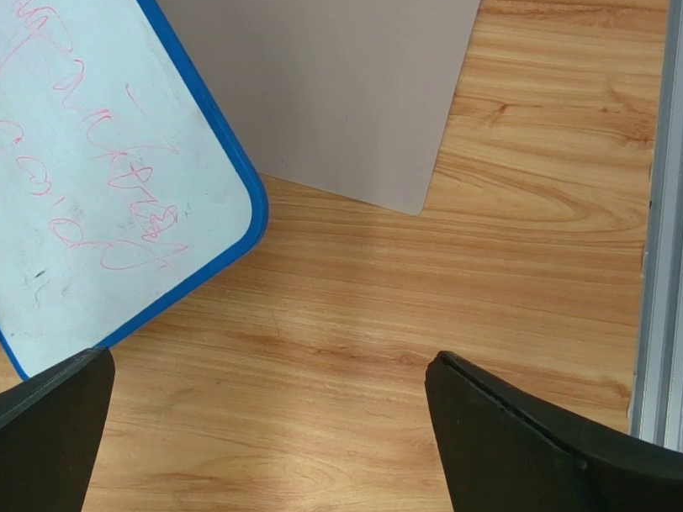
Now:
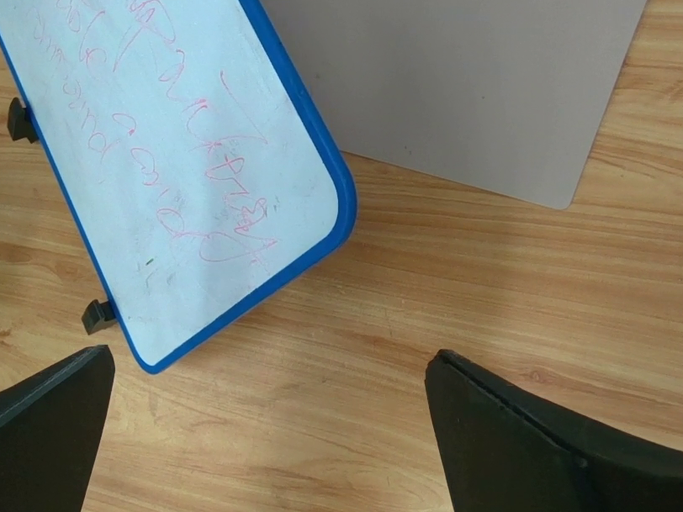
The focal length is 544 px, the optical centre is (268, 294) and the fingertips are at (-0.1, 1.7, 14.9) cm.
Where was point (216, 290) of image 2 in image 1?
[121, 298]
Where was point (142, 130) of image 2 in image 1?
[31, 139]
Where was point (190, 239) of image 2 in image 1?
[90, 248]
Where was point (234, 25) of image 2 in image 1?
[140, 40]
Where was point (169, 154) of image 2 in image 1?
[64, 163]
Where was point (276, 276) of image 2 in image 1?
[187, 280]
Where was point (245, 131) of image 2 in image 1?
[153, 142]
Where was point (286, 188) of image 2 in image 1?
[198, 195]
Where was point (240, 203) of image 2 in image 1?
[147, 211]
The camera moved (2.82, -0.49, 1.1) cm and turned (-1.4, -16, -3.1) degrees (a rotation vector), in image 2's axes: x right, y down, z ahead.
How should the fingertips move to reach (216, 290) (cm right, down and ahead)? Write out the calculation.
In image 1: (121, 298)
Lens distortion: small
Corrected for the turn = (121, 298) rotated by (1.4, 16, 3.1) degrees = (277, 281)
Shift in x = 277 − 216 = 61 px
Pixels from centre = 277 − 268 = 9 px
Depth = (focal length × move right − pixels from centre × move ahead) / shift = (544 × 2.82 − 9 × 1.1) / 61 = (1534.08 − 9.9) / 61 = 1524.18 / 61 = 25.0 cm
Right of the camera = (x − centre x) × depth / focal length = (216 − 268) × 25.0 / 544 = -2.4 cm
Down from the camera = (y − centre y) × depth / focal length = (290 − 294) × 25.0 / 544 = -0.2 cm
Offset = (right, down, depth) − fingertips = (-2.4, -0.2, 25.0) − (-0.1, 1.7, 14.9) = (-2.3, -1.9, 10.1) cm
Between the fingers? no
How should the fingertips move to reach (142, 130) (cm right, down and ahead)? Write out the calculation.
In image 1: (31, 139)
Lens distortion: small
Corrected for the turn = (31, 139) rotated by (1.4, 16, 3.1) degrees = (203, 129)
Shift in x = 203 − 142 = 61 px
Pixels from centre = 203 − 268 = -65 px
Depth = (focal length × move right − pixels from centre × move ahead) / shift = (544 × 2.82 − (-65) × 1.1) / 61 = (1534.08 − (-71.5)) / 61 = 1605.58 / 61 = 26.3 cm
Right of the camera = (x − centre x) × depth / focal length = (142 − 268) × 26.3 / 544 = -6.1 cm
Down from the camera = (y − centre y) × depth / focal length = (130 − 294) × 26.3 / 544 = -7.9 cm
Offset = (right, down, depth) − fingertips = (-6.1, -7.9, 26.3) − (-0.1, 1.7, 14.9) = (-6.0, -9.6, 11.4) cm
Between the fingers? no
